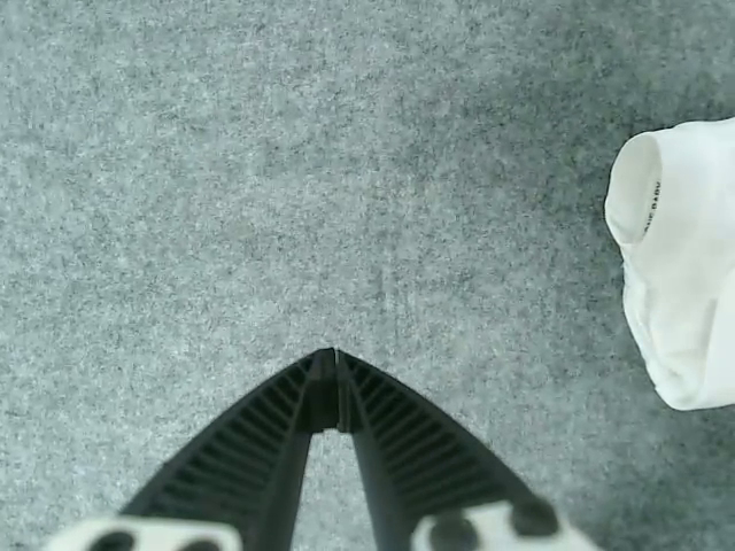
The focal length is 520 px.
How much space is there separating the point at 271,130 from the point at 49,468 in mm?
230

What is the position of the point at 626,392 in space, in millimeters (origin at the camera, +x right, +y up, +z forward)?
(124, -55, 247)

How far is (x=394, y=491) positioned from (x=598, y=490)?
21.2 cm

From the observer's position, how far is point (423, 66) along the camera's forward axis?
0.245 meters

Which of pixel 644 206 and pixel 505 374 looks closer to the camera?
pixel 644 206

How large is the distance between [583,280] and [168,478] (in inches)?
8.29

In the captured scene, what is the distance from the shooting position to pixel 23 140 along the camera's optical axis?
278 mm

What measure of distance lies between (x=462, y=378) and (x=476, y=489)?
17.6cm

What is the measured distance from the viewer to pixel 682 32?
22.8 cm

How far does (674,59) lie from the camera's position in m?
0.229

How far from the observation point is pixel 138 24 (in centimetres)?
26.3

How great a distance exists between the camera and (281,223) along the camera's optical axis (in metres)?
0.262

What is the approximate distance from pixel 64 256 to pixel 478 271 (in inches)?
8.68

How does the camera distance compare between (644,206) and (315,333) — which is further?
(315,333)

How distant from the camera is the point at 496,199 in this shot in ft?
0.806

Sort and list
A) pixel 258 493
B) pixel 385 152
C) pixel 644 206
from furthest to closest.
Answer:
pixel 385 152 > pixel 644 206 > pixel 258 493

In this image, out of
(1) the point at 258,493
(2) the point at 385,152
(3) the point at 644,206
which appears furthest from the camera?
(2) the point at 385,152

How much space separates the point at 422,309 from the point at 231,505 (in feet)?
0.598

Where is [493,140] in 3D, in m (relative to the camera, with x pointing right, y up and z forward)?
(0.060, 0.064, 0.243)

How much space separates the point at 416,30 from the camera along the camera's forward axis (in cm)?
24.3

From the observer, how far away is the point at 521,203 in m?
0.245

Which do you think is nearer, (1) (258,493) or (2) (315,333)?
(1) (258,493)

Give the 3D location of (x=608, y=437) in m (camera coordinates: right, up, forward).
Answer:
(0.117, -0.078, 0.251)
